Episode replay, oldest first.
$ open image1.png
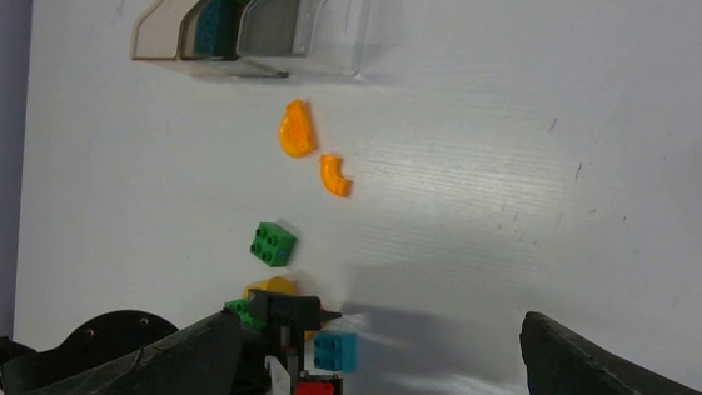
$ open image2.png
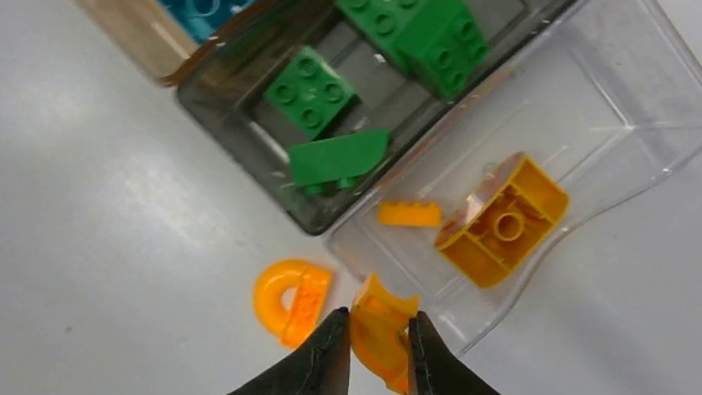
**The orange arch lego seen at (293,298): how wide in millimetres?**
39 millimetres

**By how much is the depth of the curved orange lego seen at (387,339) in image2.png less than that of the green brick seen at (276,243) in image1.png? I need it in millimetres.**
326 millimetres

